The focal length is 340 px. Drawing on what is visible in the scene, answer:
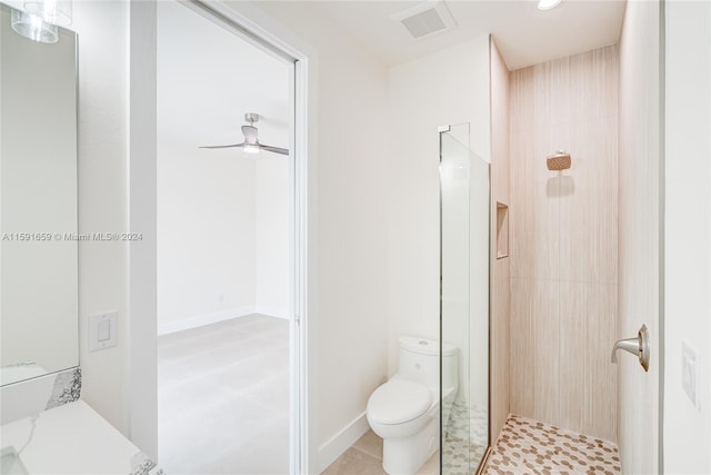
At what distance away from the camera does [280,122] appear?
154 inches

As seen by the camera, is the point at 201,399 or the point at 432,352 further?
the point at 201,399

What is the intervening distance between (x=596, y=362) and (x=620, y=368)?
37cm

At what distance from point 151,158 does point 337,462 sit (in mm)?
1873

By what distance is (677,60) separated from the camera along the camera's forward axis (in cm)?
70

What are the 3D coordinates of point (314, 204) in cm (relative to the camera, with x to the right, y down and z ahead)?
(-22, -18, 184)

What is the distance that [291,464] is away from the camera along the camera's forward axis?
181 cm

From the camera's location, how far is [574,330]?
7.66 ft

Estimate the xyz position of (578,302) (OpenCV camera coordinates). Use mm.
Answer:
(1548, 448, 2330)

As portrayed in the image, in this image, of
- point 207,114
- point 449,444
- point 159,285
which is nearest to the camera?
point 449,444

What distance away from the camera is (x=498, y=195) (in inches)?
87.5

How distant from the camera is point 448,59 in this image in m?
2.29

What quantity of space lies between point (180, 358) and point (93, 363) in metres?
3.00

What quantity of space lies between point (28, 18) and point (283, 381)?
2.92 metres

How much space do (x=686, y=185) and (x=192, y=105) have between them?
3.71 meters

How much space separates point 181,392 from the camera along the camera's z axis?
286 centimetres

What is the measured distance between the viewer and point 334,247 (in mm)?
2012

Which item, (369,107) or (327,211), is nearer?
(327,211)

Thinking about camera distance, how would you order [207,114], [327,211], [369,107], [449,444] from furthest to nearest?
1. [207,114]
2. [369,107]
3. [327,211]
4. [449,444]

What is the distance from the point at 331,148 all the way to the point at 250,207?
414cm

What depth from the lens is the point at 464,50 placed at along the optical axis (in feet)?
7.24

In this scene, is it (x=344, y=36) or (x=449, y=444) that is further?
(x=344, y=36)

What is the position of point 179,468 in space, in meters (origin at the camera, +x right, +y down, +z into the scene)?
(-1.01, 1.32, 1.92)
